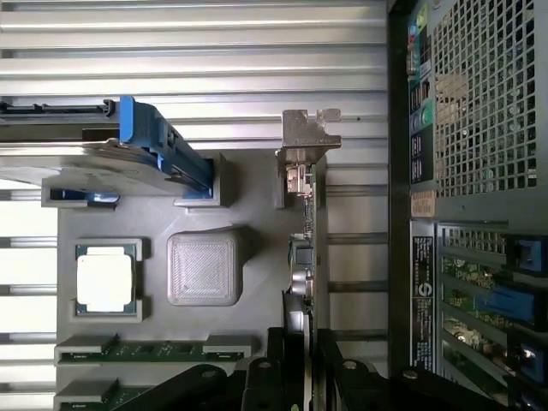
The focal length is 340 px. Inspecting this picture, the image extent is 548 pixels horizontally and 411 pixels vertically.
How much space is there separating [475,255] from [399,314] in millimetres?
84

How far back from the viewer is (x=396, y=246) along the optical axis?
0.253 m

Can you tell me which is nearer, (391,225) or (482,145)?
(482,145)

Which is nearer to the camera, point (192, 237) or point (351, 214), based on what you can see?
point (192, 237)

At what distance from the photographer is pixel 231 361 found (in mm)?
239

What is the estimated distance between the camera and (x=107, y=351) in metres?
0.250

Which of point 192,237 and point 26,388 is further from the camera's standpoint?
point 26,388

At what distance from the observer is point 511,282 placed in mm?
137

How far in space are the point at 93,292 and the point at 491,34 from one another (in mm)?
290

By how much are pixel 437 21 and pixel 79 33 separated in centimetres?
27.6

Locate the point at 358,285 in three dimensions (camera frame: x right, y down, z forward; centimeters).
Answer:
(6.8, 6.0, 26.8)

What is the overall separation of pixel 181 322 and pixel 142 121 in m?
0.193

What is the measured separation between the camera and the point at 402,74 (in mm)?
254

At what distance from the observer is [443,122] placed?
20.1cm

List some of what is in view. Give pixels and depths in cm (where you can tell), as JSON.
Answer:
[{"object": "gpu", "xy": [310, 248]}, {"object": "grey holder tray", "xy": [257, 198], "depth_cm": 26.7}, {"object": "square silver chip", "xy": [105, 283], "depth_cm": 24.9}]

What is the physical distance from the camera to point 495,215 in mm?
151

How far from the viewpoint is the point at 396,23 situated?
0.256 m

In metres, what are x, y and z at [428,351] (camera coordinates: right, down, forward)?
(0.115, 0.105, 0.247)
